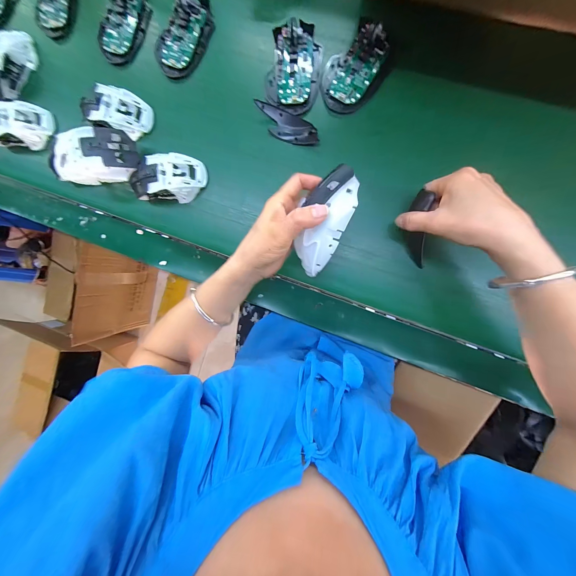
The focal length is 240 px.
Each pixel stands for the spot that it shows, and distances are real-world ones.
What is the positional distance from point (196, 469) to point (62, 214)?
446 millimetres

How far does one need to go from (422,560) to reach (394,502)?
1.22 inches

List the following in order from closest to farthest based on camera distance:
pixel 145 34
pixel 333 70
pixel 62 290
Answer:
1. pixel 333 70
2. pixel 145 34
3. pixel 62 290

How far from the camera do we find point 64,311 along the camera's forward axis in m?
1.062

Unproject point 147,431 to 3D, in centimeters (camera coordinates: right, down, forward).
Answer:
(-10.0, 10.1, 17.1)

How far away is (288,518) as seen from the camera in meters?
0.160

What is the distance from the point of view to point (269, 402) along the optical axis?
23.7cm

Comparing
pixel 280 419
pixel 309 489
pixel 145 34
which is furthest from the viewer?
pixel 145 34

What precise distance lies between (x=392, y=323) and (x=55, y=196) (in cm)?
57.1

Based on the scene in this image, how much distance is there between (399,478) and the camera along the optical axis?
0.198 meters

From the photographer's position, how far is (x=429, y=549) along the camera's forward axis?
16.1 cm

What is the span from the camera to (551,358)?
0.748 feet

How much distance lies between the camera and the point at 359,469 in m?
0.199

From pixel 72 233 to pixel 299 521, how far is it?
0.499 metres

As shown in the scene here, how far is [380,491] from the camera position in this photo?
188 mm

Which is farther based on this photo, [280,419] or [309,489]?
[280,419]

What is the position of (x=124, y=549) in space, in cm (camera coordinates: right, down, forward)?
(-8.8, 14.1, 13.1)

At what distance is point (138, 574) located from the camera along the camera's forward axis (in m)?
0.132

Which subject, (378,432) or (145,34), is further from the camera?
(145,34)

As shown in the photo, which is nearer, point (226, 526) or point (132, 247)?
point (226, 526)

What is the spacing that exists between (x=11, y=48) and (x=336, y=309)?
64.4cm

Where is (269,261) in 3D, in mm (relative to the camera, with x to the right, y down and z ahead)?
(-19, -28, 257)

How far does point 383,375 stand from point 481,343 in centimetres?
17.9
